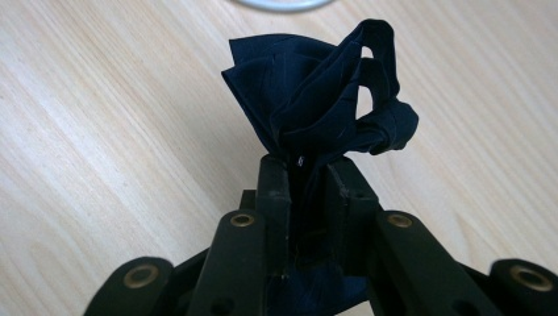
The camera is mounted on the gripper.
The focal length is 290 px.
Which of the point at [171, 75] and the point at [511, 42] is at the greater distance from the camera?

The point at [511, 42] is more distant.

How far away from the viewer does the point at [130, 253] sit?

Close to 149 mm.

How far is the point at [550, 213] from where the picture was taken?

Roughly 203 mm.

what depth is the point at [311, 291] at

I'd estimate 101 mm.

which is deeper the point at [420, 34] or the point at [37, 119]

The point at [420, 34] is more distant.

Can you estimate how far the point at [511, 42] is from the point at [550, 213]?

Best guess: 130 mm.

